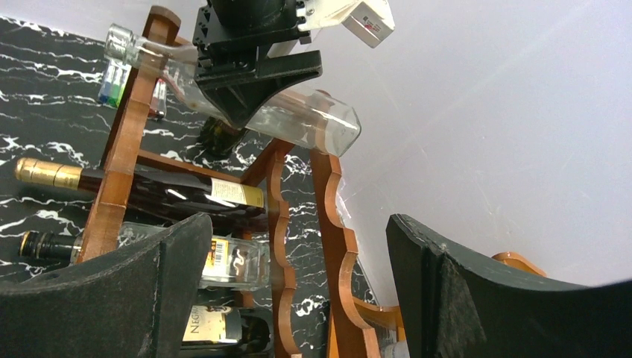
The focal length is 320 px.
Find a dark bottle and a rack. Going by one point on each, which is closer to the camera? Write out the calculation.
Dark bottle: pixel (220, 137), depth ≈ 58.0 cm
Rack: pixel (108, 221), depth ≈ 20.0 cm
Compare the depths: 20.0 < 58.0
Closer: rack
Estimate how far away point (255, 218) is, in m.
0.499
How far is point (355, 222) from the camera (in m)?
0.749
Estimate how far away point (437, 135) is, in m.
0.621
